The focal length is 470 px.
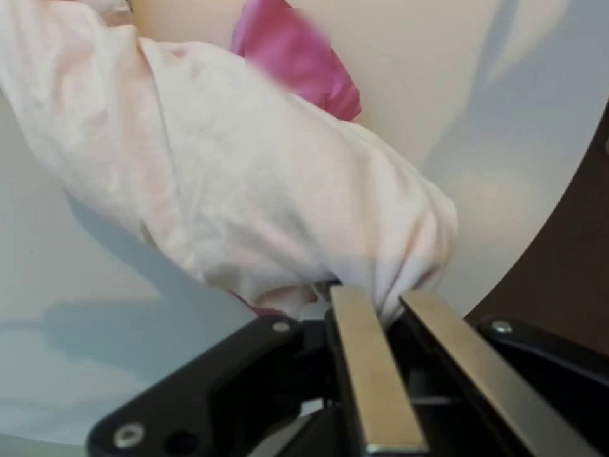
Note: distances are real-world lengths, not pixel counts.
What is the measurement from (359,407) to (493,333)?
0.056 meters

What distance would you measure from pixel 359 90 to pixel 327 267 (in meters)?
0.318

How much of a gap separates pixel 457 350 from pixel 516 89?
1.439 feet

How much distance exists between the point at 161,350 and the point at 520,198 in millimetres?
416

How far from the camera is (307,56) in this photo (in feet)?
1.267

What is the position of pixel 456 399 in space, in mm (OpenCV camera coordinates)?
(32, 36, 99)

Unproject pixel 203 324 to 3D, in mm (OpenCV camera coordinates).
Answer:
(-107, 101, 484)

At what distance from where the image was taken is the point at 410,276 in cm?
14.5

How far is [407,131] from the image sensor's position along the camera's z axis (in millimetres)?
462

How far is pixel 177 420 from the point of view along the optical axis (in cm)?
8.2

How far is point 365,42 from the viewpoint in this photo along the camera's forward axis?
42.6 centimetres

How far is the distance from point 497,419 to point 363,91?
39.1cm

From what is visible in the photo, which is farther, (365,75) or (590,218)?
(590,218)

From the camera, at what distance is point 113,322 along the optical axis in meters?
0.463

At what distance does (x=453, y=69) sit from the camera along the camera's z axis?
1.485 ft

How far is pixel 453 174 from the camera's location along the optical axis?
48.8 cm

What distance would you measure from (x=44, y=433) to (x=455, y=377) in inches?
21.20

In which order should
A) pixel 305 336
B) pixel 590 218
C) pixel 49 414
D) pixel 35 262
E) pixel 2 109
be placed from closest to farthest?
pixel 305 336
pixel 2 109
pixel 35 262
pixel 49 414
pixel 590 218

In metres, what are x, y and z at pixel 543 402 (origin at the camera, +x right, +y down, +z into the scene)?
(0.044, 0.032, 0.088)

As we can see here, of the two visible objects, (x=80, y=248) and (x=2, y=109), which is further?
(x=80, y=248)

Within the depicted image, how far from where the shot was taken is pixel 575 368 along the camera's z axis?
0.355ft

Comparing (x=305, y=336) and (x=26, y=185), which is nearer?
(x=305, y=336)

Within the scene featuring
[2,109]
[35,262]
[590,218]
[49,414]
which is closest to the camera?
[2,109]
